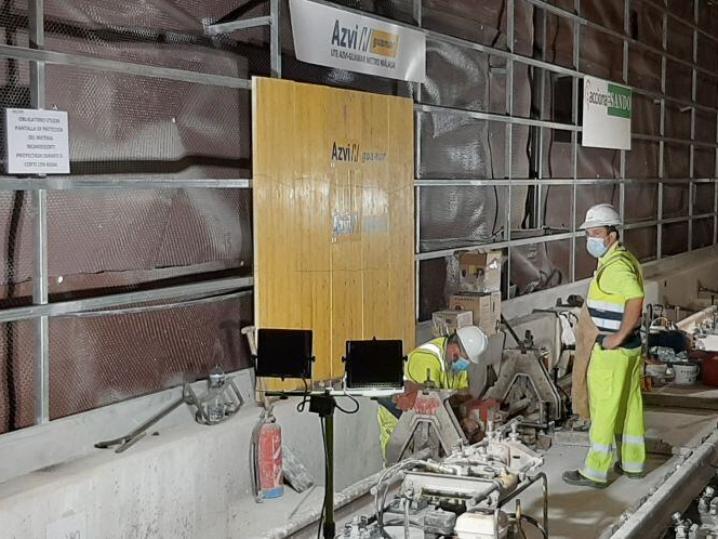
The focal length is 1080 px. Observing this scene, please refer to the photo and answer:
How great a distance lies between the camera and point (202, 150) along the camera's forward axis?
7.91 m

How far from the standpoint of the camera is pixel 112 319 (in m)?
7.16

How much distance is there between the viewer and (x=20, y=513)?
5.98 m

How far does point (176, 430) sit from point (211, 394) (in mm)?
440

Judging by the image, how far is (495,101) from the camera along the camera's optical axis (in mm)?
12409

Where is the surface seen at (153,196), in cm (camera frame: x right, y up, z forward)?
(-141, 50, 749)

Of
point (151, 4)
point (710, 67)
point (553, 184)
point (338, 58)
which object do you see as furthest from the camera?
point (710, 67)

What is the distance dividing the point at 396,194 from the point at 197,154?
2.65 m

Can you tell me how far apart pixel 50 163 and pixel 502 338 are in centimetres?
622

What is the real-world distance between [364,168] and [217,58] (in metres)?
1.94

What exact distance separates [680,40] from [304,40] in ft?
40.6

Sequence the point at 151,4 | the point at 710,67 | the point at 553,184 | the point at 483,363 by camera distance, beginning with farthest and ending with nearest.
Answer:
the point at 710,67 → the point at 553,184 → the point at 483,363 → the point at 151,4

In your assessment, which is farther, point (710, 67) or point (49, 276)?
point (710, 67)

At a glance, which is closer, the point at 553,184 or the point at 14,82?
the point at 14,82

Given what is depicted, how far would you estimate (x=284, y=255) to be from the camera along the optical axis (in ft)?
27.6

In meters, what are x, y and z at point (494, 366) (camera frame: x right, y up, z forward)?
(1.44, -1.03, 11.34)

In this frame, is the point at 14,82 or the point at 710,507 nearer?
the point at 14,82

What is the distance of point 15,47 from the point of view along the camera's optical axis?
6.22m

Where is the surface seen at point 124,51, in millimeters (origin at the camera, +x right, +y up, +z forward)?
(-1531, 1428, 7145)

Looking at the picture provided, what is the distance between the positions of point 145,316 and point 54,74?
178cm

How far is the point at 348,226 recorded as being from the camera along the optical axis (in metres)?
9.17

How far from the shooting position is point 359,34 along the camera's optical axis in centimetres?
944

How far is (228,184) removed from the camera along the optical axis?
8061 mm
